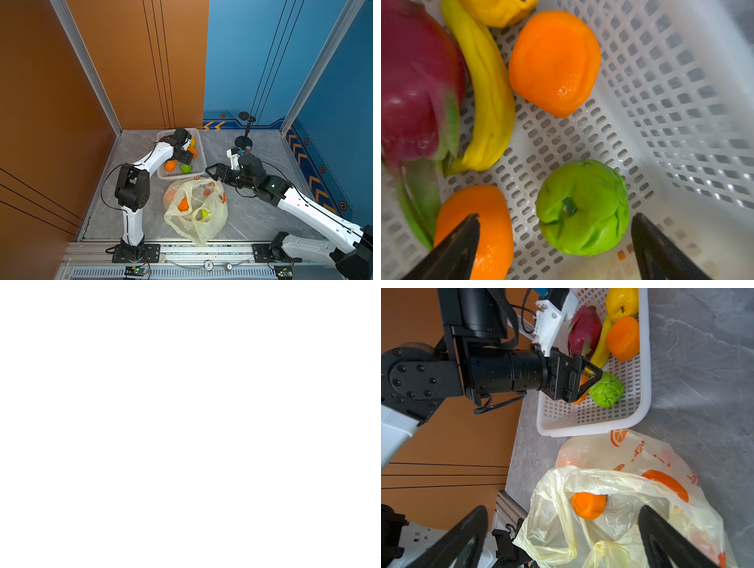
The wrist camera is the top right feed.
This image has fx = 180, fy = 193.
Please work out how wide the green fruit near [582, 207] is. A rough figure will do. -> around 7 cm
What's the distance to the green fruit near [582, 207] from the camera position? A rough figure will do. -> around 13 cm
